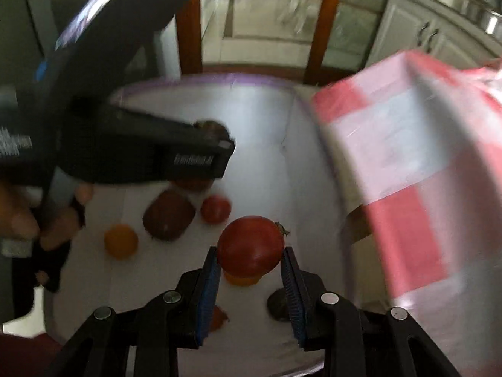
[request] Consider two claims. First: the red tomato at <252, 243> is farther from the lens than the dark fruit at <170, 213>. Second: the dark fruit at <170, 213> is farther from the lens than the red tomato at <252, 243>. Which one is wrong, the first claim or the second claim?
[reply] the first claim
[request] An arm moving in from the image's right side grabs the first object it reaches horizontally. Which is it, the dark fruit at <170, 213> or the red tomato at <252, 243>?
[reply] the red tomato
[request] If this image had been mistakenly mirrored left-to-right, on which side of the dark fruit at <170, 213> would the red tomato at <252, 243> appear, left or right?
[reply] left
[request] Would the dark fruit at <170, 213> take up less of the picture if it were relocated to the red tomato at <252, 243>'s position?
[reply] no
